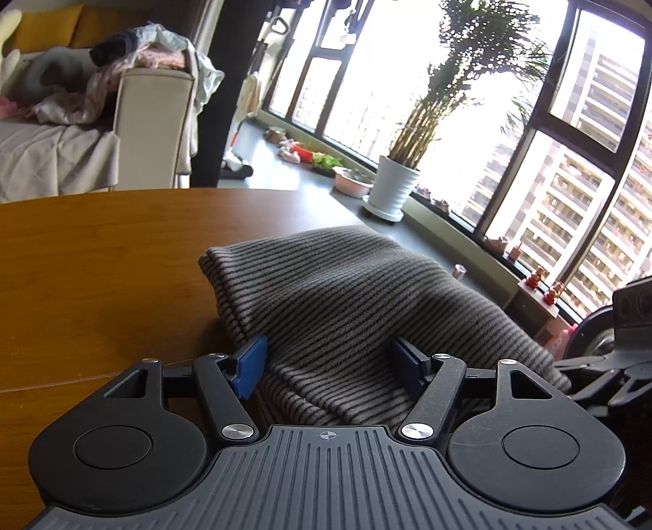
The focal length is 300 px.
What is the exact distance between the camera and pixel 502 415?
0.060 m

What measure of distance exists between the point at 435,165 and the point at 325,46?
6.683 feet

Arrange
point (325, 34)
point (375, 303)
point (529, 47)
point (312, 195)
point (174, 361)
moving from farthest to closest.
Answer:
point (325, 34)
point (529, 47)
point (312, 195)
point (174, 361)
point (375, 303)

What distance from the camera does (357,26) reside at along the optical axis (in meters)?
2.298

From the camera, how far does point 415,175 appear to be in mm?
1864

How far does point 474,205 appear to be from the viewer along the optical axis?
6.278 feet

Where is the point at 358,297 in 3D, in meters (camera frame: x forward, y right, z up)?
(0.145, 0.015, -0.013)

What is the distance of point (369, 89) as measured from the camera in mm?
2459

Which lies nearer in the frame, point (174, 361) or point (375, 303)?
point (375, 303)

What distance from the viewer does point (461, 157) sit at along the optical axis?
6.191 ft

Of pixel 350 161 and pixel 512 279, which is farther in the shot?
pixel 350 161

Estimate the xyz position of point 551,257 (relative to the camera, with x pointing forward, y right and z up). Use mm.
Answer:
(1579, 1459, 80)

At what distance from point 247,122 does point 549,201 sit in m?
3.510

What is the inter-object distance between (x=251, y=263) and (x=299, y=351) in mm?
59

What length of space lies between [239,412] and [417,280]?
0.378 ft

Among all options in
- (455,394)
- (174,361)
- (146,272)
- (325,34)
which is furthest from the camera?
(325,34)

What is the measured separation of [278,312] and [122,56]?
0.963 meters

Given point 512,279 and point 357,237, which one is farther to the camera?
point 512,279

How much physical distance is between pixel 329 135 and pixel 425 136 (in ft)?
4.508

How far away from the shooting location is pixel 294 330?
14.2 cm

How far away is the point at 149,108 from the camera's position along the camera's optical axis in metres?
0.695

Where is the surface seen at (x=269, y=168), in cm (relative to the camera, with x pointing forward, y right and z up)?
(225.9, -44.0, 78.0)

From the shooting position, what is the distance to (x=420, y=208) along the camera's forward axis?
6.963 ft
